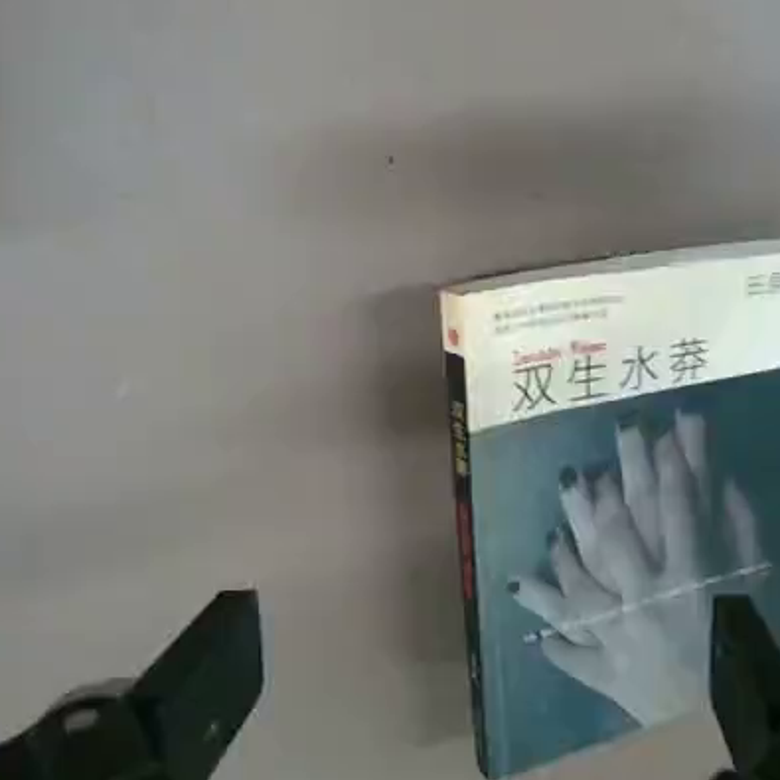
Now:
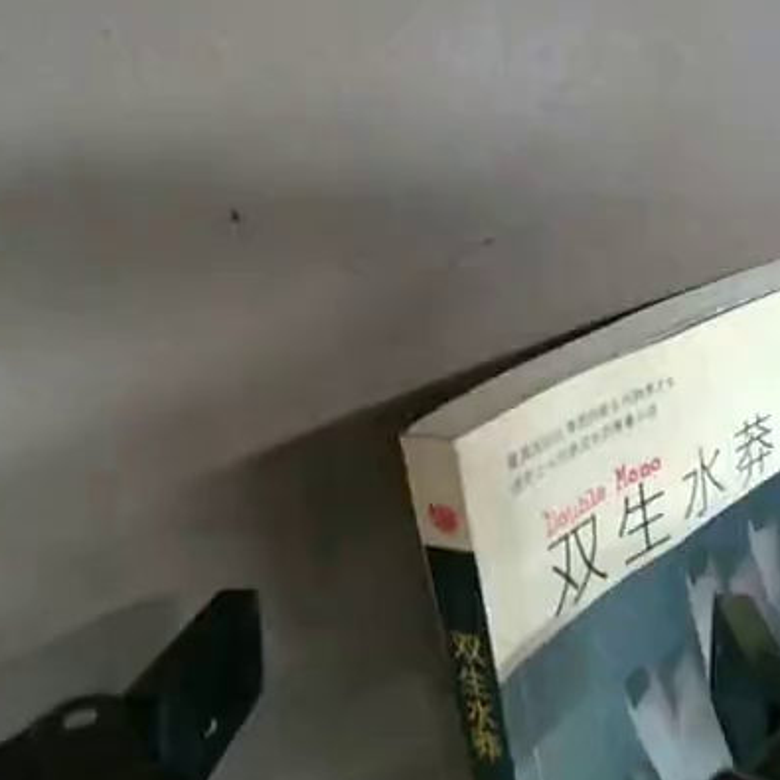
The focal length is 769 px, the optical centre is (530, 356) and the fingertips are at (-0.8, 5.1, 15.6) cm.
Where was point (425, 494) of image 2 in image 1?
[447, 321]
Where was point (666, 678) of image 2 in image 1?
[590, 480]
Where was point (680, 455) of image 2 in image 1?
[622, 346]
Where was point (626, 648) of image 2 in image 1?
[562, 451]
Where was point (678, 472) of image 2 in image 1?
[619, 357]
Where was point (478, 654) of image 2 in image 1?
[461, 414]
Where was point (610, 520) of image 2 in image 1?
[562, 370]
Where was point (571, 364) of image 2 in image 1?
[553, 273]
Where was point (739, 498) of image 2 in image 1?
[670, 388]
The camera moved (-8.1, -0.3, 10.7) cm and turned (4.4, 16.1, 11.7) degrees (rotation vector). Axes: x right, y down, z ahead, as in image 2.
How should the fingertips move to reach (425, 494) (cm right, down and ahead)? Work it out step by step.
Same point in image 1: (447, 321)
Lens distortion: small
With the camera's turn undone = (447, 321) rotated by (-4.4, -16.1, -11.7) degrees = (217, 422)
Shift in x = 217 - 425 = -208 px
Pixels from centre = 217 - 530 = -313 px
Depth = (focal length · move right - pixels from centre · move ahead) / shift = (769 · (-8.1) - (-313) · 10.7) / (-208) = (-6228.9 - (-3349.1)) / (-208) = -2879.8 / (-208) = 13.8 cm
Right of the camera = (x - centre x) · depth / focal length = (425 - 530) · 13.8 / 769 = -1.9 cm
Down from the camera = (y - centre y) · depth / focal length = (494 - 356) · 13.8 / 769 = 2.5 cm
Offset = (right, down, depth) - fingertips = (-1.9, 2.5, 13.8) - (-0.8, 5.1, 15.6) = (-1.1, -2.6, -1.8) cm
Between the fingers? no
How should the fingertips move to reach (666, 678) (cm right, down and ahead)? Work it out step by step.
Same point in image 1: (590, 480)
Lens distortion: small
With the camera's turn undone = (590, 480) rotated by (-4.4, -16.1, -11.7) degrees = (403, 551)
Shift in x = 403 - 666 = -263 px
Pixels from centre = 403 - 530 = -127 px
Depth = (focal length · move right - pixels from centre · move ahead) / shift = (769 · (-8.1) - (-127) · 10.7) / (-263) = (-6228.9 - (-1358.9)) / (-263) = -4870 / (-263) = 18.5 cm
Right of the camera = (x - centre x) · depth / focal length = (666 - 530) · 18.5 / 769 = 3.3 cm
Down from the camera = (y - centre y) · depth / focal length = (678 - 356) · 18.5 / 769 = 7.7 cm
Offset = (right, down, depth) - fingertips = (3.3, 7.7, 18.5) - (-0.8, 5.1, 15.6) = (4.1, 2.6, 2.9) cm
Between the fingers? no
